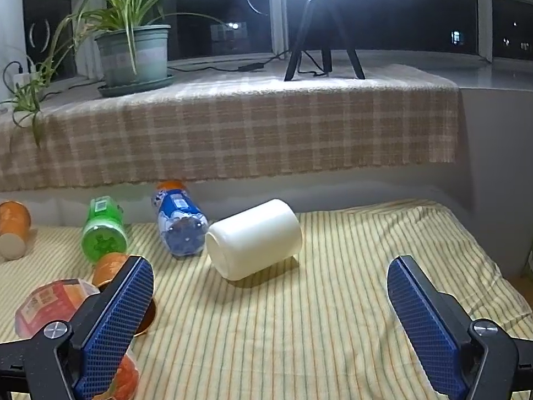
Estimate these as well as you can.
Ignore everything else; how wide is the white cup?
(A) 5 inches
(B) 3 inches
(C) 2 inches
B
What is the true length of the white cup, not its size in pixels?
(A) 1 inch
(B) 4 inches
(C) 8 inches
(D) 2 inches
B
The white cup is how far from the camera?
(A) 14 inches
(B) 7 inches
A
